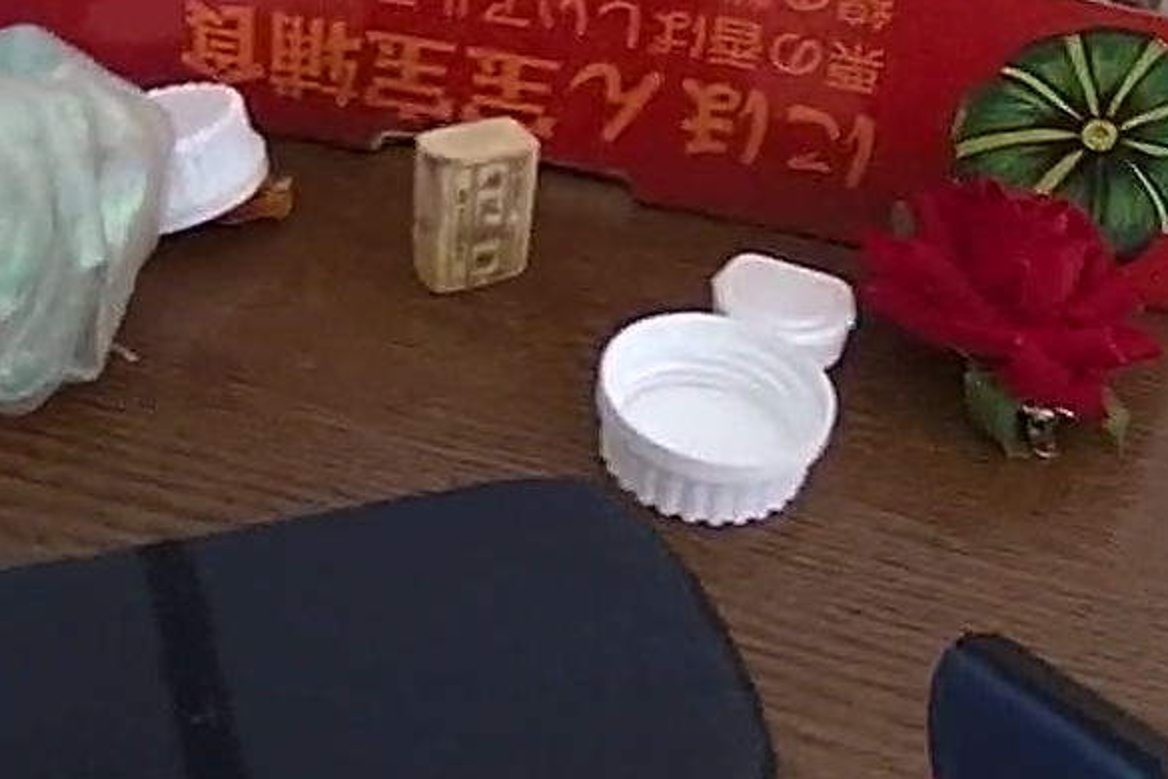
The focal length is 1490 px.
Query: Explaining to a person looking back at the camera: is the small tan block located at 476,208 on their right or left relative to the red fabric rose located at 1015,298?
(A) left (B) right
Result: B
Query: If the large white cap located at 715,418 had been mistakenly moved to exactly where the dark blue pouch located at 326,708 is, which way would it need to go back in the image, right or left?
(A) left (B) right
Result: B
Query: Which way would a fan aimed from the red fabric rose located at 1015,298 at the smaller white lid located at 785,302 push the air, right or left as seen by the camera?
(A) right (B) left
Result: B
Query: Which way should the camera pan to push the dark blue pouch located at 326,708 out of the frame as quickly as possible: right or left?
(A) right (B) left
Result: A
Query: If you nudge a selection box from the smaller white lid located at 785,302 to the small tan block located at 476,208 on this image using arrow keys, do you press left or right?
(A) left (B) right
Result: A
